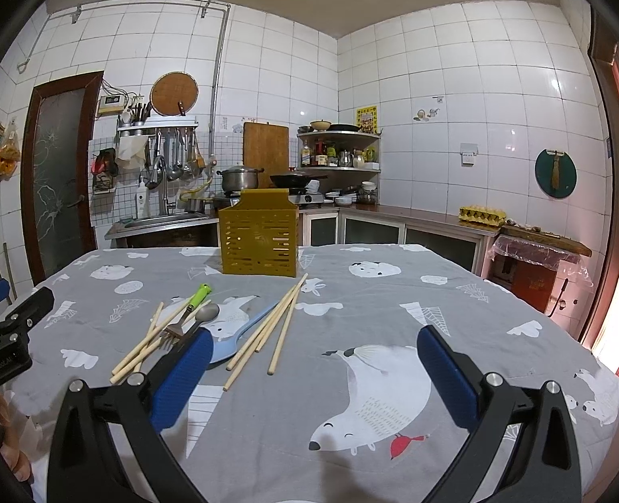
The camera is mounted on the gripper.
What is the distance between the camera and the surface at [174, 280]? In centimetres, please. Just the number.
43.1
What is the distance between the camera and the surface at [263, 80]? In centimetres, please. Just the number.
174.3
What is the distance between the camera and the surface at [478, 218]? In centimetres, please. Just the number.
126.6
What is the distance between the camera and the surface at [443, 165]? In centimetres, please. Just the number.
163.5
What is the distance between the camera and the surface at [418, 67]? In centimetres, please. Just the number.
153.6
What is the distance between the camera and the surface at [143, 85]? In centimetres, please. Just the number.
115.5
